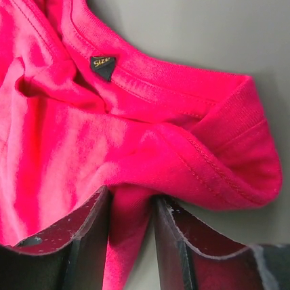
For my lab report, what is the width of the black collar tag at <102, 64>? Tell me briefly. Around 1.3cm across.
What depth would a depth sensor at the camera report for the black collar tag at <102, 64>? Tell me briefly. Maybe 14.3cm.
